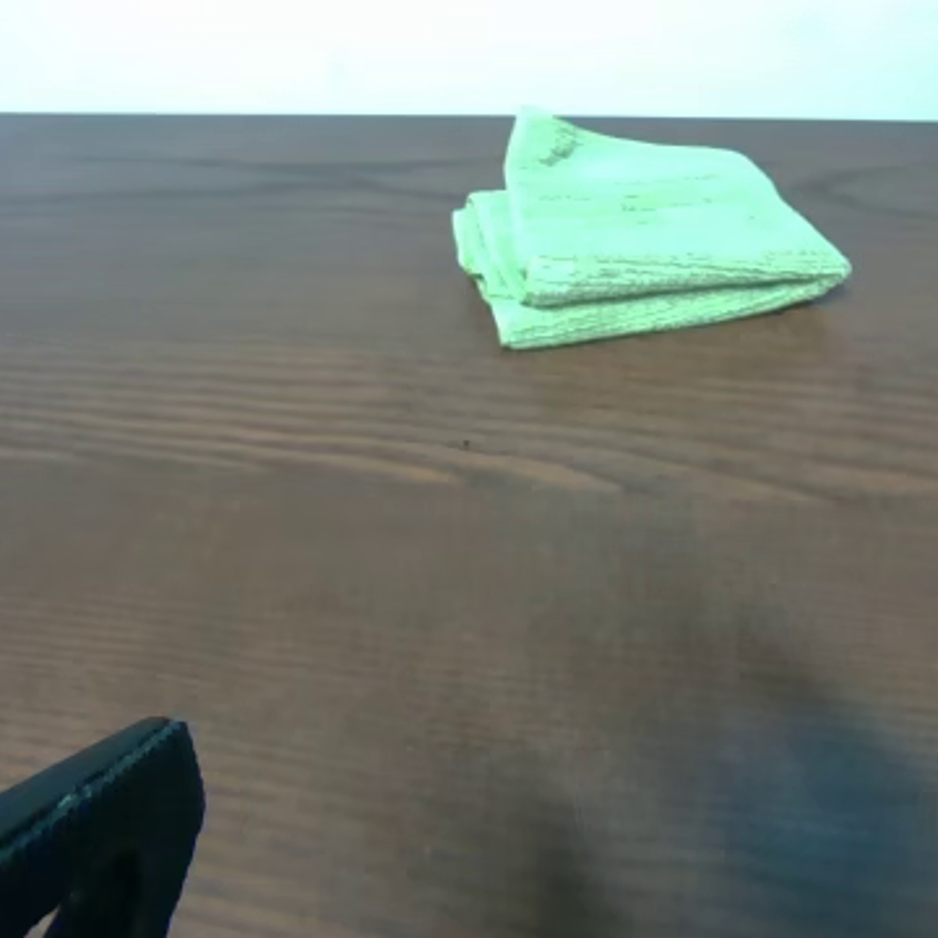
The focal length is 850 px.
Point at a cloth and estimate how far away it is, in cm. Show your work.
Pixel: (634, 235)
Edge pixels: (456, 240), (778, 193)
Size in the image = √((778 − 456)² + (240 − 193)²) = 325 px
True size ≈ 15.4 cm
Depth = focal length × true size ÷ size in the image = 850 × 15.4 ÷ 325 = 40.3 cm
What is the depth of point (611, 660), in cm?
26.1
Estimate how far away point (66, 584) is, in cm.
28.9
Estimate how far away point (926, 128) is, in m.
0.533
